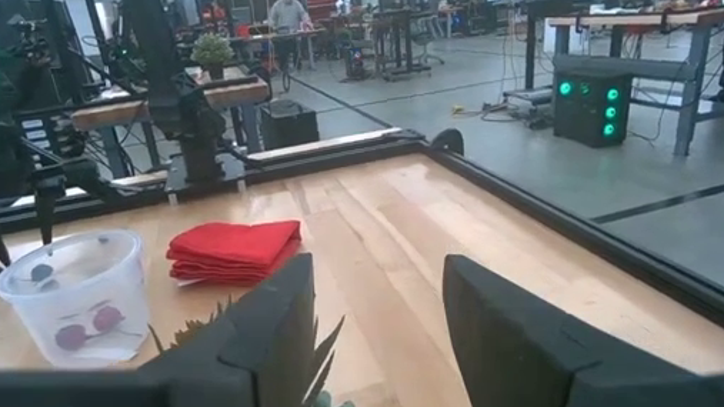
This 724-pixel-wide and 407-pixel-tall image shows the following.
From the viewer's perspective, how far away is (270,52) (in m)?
4.38

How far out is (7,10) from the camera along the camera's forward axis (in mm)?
448

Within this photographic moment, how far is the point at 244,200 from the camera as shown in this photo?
0.72 metres

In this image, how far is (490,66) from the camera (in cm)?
481.7

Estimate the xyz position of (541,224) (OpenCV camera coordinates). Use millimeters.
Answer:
(211, 25, 552)

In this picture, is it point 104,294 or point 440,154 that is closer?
point 104,294

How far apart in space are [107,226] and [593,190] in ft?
8.82

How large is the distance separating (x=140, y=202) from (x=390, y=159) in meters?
0.43

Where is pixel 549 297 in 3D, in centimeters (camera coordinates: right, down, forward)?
(16.6, 8.4, 41.8)

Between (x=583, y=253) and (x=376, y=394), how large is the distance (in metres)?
0.28

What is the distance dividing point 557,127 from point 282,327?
3.90 m

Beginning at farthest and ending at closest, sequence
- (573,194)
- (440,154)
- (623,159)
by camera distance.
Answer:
(623,159) > (573,194) > (440,154)

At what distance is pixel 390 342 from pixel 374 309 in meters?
0.05

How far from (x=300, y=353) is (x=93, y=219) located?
74.7cm

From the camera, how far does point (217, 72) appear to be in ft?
7.80

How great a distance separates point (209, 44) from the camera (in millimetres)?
2312

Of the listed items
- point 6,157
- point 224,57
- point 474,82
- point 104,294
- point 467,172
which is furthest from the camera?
point 474,82

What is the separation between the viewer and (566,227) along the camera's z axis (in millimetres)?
520

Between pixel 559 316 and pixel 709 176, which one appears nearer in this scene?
pixel 559 316

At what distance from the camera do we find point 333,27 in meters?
4.55

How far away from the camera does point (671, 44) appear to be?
3.52 m

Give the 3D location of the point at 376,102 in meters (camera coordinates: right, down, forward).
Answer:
(0.127, -0.942, 4.306)

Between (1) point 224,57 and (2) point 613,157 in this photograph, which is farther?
(2) point 613,157
